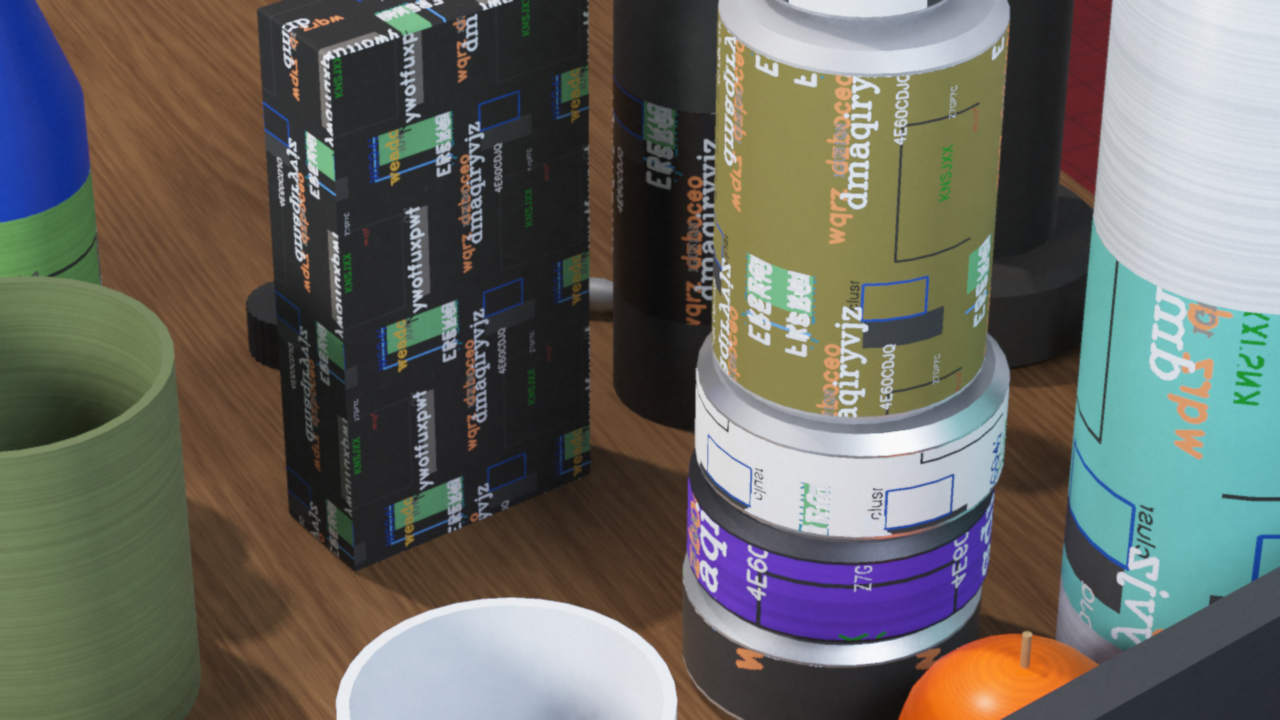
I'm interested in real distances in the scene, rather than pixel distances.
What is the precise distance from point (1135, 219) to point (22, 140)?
1.030 feet

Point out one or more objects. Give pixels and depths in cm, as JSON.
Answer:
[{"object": "can", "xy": [855, 206], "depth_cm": 83.8}]

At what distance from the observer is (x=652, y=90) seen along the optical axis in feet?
3.296

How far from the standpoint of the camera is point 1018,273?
107.9 cm

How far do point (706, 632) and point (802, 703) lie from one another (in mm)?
34

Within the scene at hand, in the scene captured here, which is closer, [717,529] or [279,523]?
[717,529]

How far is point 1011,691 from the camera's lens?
0.858 m

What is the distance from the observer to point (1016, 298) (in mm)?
1076

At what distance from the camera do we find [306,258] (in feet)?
3.137

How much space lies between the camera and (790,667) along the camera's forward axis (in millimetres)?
916

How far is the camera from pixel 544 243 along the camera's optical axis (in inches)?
38.81

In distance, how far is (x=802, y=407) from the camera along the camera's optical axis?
87.4 centimetres

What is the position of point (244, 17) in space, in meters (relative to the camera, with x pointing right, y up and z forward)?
(-0.155, 0.134, 1.308)

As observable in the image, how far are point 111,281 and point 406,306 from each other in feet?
0.689

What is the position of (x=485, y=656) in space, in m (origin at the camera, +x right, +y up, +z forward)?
(-0.039, -0.075, 0.847)

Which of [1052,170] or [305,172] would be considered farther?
[1052,170]

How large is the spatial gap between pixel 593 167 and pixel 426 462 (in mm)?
239

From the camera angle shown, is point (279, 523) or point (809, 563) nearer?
point (809, 563)
